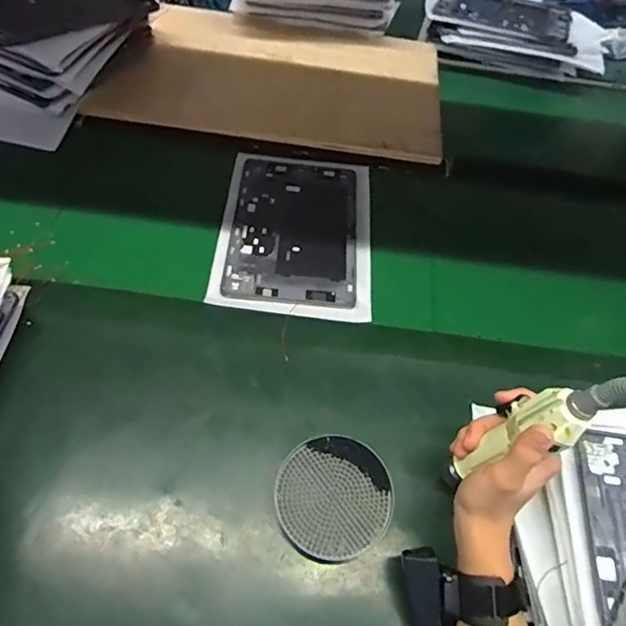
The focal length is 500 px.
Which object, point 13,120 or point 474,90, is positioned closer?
point 13,120

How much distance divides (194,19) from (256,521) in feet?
2.778

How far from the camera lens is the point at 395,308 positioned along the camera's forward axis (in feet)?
2.039

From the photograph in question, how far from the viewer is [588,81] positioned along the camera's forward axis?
3.112ft

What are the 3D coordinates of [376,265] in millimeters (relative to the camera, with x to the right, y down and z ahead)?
(84, -62, 663)

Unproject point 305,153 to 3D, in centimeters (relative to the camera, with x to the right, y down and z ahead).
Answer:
(-1.2, -24.7, 77.6)

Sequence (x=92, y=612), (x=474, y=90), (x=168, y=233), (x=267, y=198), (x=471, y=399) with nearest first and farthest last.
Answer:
(x=92, y=612) → (x=471, y=399) → (x=168, y=233) → (x=267, y=198) → (x=474, y=90)

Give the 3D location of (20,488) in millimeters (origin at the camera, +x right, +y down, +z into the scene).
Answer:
(-279, 168, 479)

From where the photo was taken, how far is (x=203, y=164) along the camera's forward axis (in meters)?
0.746

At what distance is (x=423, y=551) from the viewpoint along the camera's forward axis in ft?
1.468

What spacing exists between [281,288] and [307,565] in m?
0.309

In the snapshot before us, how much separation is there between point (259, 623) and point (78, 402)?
0.934 ft

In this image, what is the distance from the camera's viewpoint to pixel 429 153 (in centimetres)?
78.5

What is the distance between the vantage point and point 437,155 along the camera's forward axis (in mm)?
780

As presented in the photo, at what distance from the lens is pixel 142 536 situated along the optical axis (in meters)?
0.462

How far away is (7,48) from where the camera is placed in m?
0.649

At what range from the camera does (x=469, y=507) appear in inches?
16.12

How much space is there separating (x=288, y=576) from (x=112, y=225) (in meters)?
0.457

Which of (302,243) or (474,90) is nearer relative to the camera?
(302,243)

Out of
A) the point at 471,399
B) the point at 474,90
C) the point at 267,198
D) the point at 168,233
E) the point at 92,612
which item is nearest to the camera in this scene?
the point at 92,612

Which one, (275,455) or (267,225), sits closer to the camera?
(275,455)

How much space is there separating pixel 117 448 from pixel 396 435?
0.285 metres

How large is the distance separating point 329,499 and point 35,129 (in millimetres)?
642
